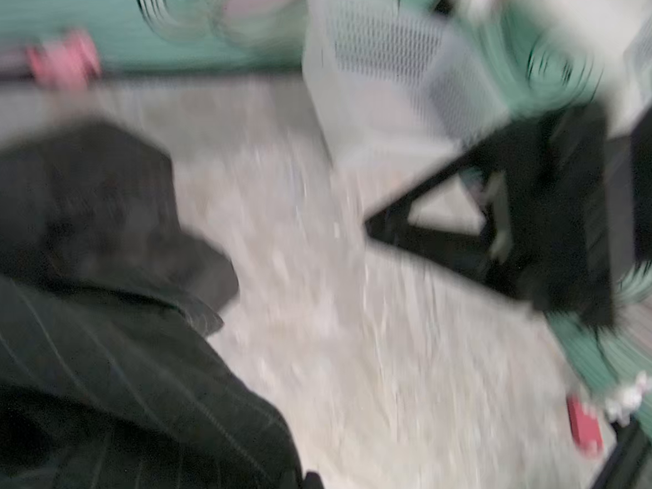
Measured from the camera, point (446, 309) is 0.561 metres away.
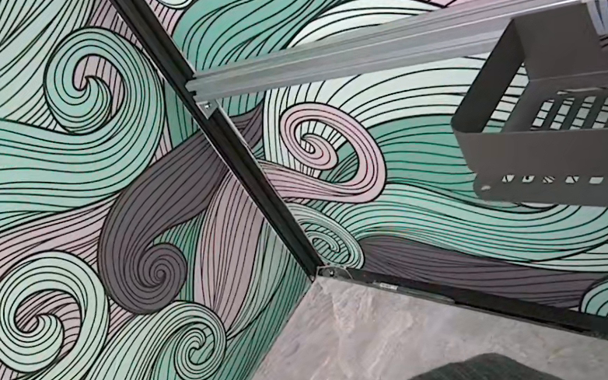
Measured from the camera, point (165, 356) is 0.809 metres away.
